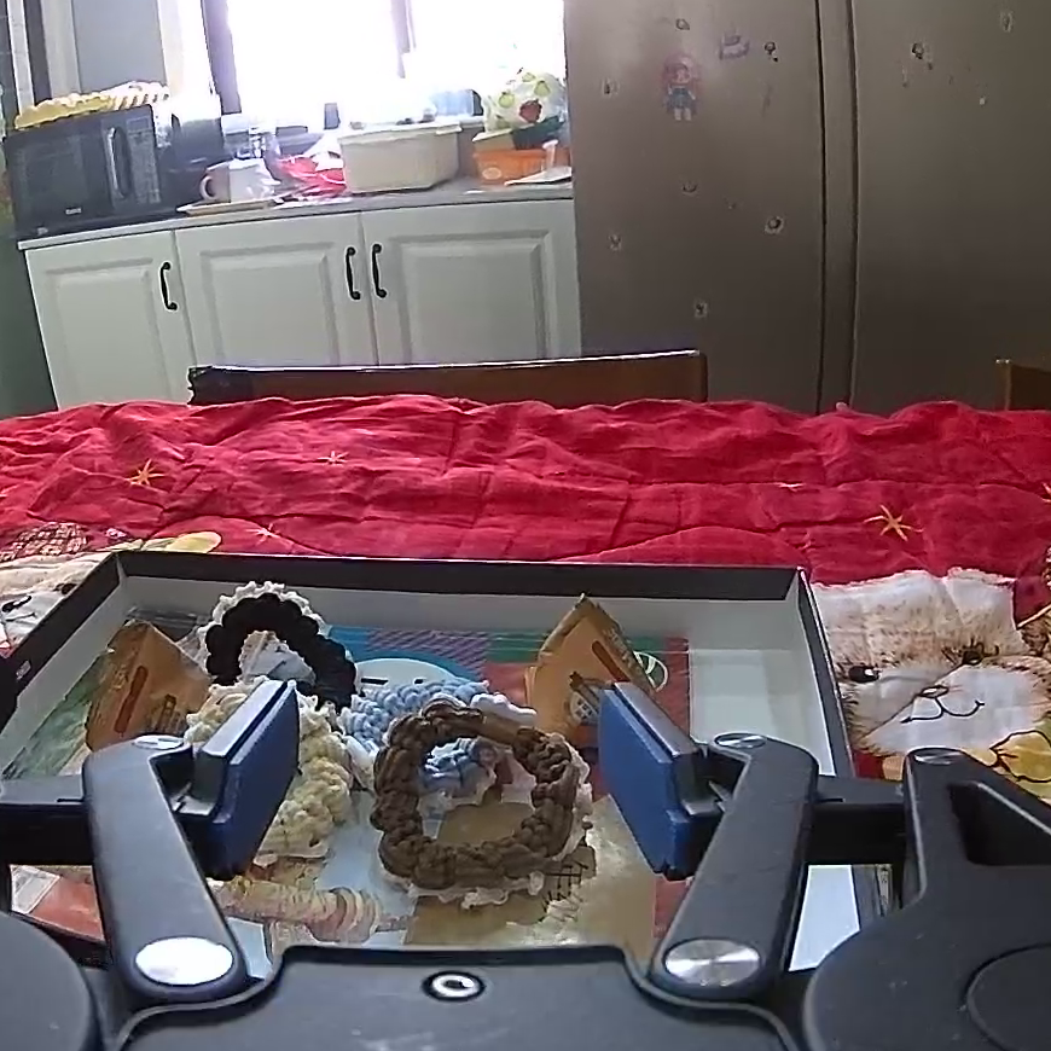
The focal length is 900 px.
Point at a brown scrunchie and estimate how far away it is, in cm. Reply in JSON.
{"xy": [413, 858], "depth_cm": 25.8}
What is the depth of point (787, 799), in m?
0.081
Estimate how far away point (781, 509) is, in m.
0.476
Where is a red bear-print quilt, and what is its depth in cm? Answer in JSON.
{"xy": [1032, 590], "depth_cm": 36.7}
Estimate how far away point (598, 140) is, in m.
1.307
